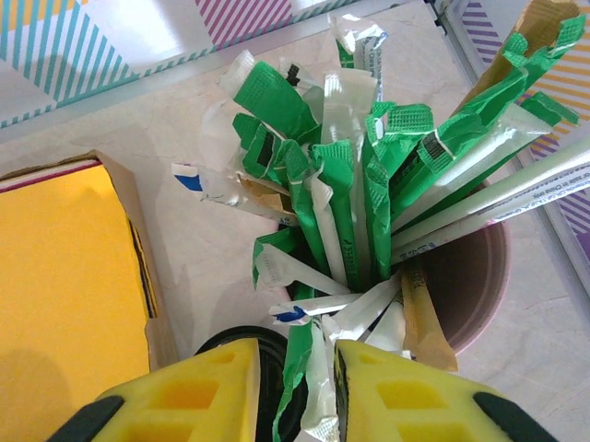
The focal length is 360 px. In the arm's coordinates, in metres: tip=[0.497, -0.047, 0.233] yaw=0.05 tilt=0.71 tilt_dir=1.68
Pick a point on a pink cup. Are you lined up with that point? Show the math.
Pink cup: pixel (470, 295)
Going straight down, the gripper lands at: (308, 327)
Offset right in the image ~ 0.078 m
Offset up in the image ~ 0.018 m
Image right, in the arm's axes = (cos(yaw), sin(yaw)) = (cos(0.05), sin(0.05)) = (0.999, 0.050)
Image up, in the arm's axes = (-sin(yaw), cos(yaw)) = (-0.050, 0.999)
Move = offset right * image right + offset up * image up = 0.078 * (0.999, 0.050) + 0.018 * (-0.050, 0.999) = (0.077, 0.022) m
Target = tip + move = (0.497, -0.047) + (0.077, 0.022) = (0.574, -0.025) m
Distance to move = sqrt(0.077**2 + 0.022**2) = 0.080 m
Lined up (within 0.02 m)? 0.080 >= 0.02, so no
